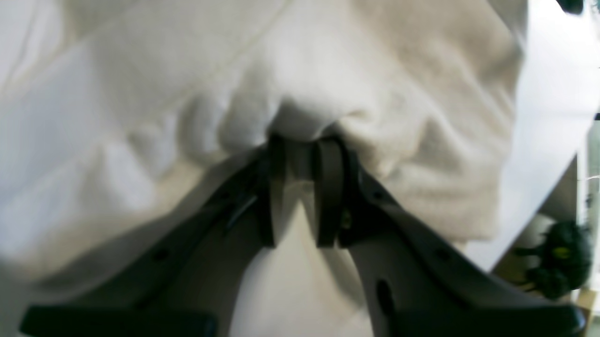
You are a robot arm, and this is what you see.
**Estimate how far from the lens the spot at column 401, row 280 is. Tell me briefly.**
6.7 centimeters, roughly.

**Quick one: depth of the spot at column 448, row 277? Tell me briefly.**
5.4 centimeters, roughly.

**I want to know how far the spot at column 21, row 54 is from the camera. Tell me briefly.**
Looks like 6.3 centimeters.

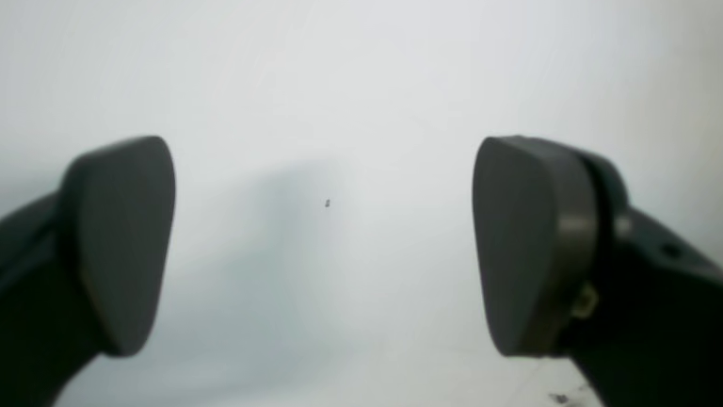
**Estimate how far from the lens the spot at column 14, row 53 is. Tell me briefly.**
21.7 centimeters, roughly.

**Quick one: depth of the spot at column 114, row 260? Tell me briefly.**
8.2 centimeters, roughly.

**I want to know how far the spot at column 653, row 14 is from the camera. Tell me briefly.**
Looks like 16.1 centimeters.

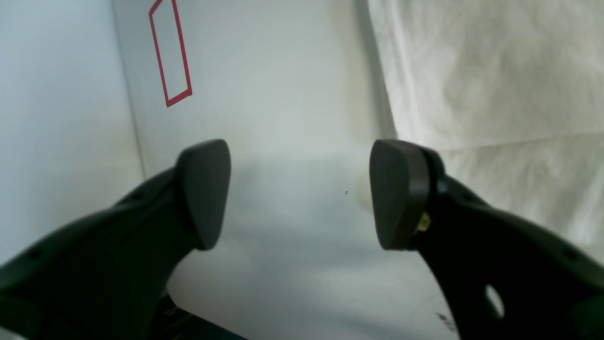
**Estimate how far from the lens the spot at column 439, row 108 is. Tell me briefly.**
17.8 centimeters, roughly.

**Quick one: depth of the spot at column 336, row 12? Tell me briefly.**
22.3 centimeters, roughly.

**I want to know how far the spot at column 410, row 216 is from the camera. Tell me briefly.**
Looks like 7.8 centimeters.

